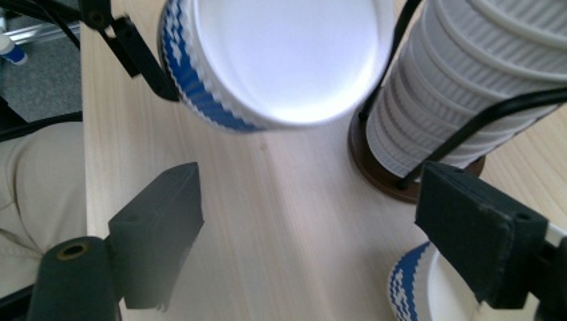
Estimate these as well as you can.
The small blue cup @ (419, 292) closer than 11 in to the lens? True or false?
True.

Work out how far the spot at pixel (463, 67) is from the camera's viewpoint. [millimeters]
About 121 mm.

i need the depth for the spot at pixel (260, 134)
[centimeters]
About 25.1 cm.

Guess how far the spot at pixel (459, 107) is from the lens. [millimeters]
About 134 mm.

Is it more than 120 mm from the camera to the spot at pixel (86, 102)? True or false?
True.

